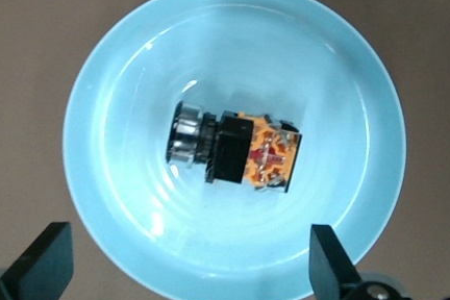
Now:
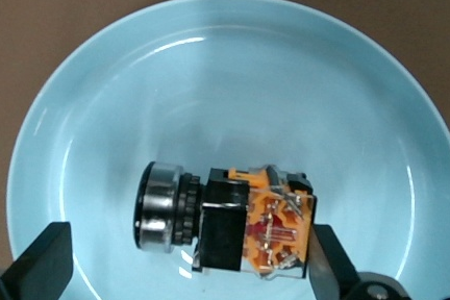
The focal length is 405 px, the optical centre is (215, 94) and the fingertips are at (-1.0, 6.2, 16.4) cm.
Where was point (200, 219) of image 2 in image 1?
[215, 145]
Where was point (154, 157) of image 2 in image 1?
[183, 99]
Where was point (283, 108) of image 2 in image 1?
[280, 72]
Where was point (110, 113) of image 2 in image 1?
[147, 66]
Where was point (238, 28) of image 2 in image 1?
[248, 7]
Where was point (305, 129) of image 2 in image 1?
[296, 89]
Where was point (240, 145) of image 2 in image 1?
[246, 97]
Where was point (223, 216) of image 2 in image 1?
[233, 143]
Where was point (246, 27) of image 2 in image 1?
[254, 7]
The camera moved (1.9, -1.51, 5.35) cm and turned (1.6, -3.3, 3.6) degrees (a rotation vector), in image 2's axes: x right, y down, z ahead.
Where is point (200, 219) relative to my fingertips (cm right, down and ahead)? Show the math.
Same point in image 1: (215, 145)
Lens distortion: small
Corrected for the turn = (215, 145) rotated by (-1.6, 3.3, -3.6) degrees = (242, 156)
Shift in y = 156 - 219 = -63 px
Pixels from centre = 156 - 94 = 62 px
Depth = (focal length * move down - pixels from centre * move ahead) / shift = (405 * (-1.51) - 62 * 5.35) / (-63) = (-611.55 - 331.7) / (-63) = -943.25 / (-63) = 15.0 cm
Right of the camera = (x - centre x) * depth / focal length = (200 - 215) * 15.0 / 405 = -0.6 cm
Down from the camera = (y - centre y) * depth / focal length = (219 - 94) * 15.0 / 405 = 4.6 cm
Offset = (right, down, depth) - fingertips = (-0.6, 4.6, 15.0) - (-1.0, 6.2, 16.4) = (0.4, -1.6, -1.4) cm
Would closing now pinch that exact spot? maybe
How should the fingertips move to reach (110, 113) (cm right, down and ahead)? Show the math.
Same point in image 1: (147, 66)
Lens distortion: small
Corrected for the turn = (147, 66) rotated by (-1.6, 3.3, -3.6) degrees = (170, 81)
Shift in x = 170 - 110 = 60 px
Pixels from centre = 170 - 215 = -45 px
Depth = (focal length * move right - pixels from centre * move ahead) / shift = (405 * 1.9 - (-45) * 5.35) / 60 = (769.5 - (-240.75)) / 60 = 1010.25 / 60 = 16.8 cm
Right of the camera = (x - centre x) * depth / focal length = (110 - 215) * 16.8 / 405 = -4.4 cm
Down from the camera = (y - centre y) * depth / focal length = (113 - 94) * 16.8 / 405 = 0.8 cm
Offset = (right, down, depth) - fingertips = (-4.4, 0.8, 16.8) - (-1.0, 6.2, 16.4) = (-3.4, -5.4, 0.4) cm
Would closing now pinch that exact spot? no
